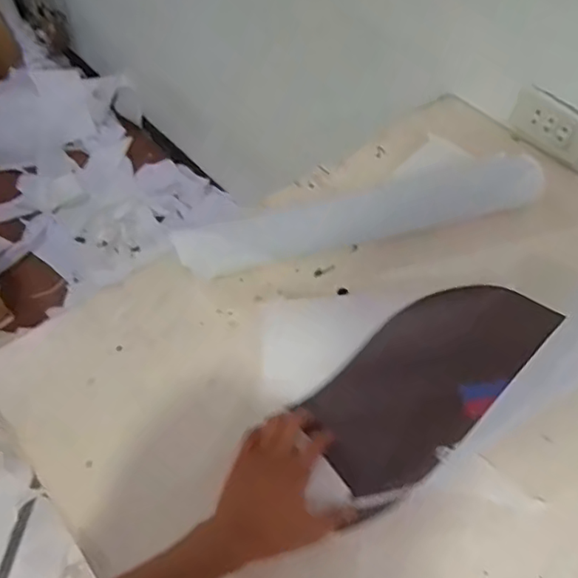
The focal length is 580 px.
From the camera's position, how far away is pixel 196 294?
2.308 ft

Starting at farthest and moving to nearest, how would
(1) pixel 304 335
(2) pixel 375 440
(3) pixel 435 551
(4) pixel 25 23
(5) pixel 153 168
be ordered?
(4) pixel 25 23 → (5) pixel 153 168 → (1) pixel 304 335 → (2) pixel 375 440 → (3) pixel 435 551

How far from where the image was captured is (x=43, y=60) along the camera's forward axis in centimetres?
226.2

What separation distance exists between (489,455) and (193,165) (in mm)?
1634

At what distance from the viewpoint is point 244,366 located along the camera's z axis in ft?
2.079

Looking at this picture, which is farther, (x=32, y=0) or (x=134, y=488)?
(x=32, y=0)

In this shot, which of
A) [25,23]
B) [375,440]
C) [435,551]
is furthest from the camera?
[25,23]

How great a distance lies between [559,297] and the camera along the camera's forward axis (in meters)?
0.722

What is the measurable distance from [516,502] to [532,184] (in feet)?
1.428

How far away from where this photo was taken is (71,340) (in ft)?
2.138

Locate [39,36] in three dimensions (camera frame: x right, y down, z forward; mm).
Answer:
(-955, -966, 2234)

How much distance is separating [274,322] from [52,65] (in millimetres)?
2082

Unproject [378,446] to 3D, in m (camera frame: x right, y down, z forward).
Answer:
(0.091, 0.161, 0.595)

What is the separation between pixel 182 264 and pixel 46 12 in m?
1.868

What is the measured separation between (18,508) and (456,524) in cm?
114.3

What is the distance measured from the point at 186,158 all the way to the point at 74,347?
145.2 cm

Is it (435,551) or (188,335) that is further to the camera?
(188,335)

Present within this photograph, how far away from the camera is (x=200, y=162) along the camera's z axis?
1986mm

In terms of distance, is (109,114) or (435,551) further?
(109,114)

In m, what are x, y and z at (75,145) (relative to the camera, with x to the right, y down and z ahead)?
(-0.712, -0.480, 1.948)

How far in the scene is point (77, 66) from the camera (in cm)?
225.3

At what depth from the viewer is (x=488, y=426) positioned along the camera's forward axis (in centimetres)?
56.0

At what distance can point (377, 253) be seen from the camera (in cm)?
75.8
